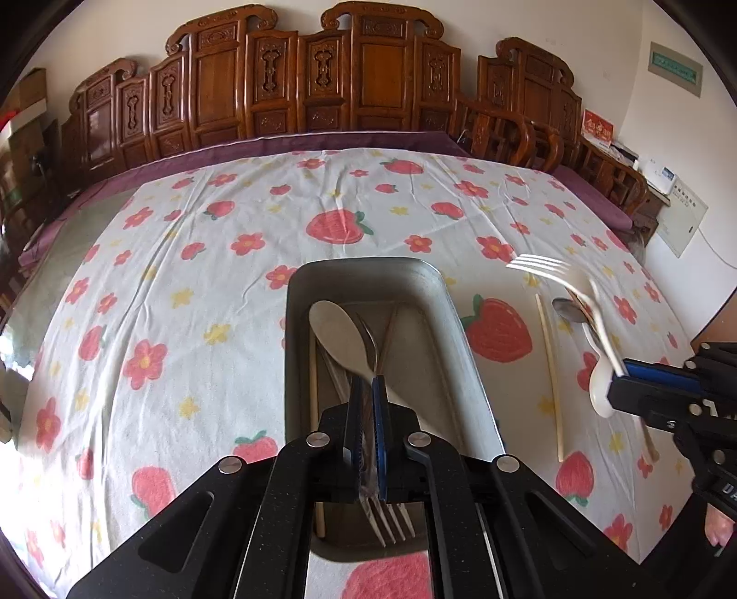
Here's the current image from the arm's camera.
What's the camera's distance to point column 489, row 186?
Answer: Somewhere near 47.9 cm.
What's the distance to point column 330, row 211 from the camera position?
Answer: Depth: 36.8 cm.
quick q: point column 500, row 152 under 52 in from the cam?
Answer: Yes
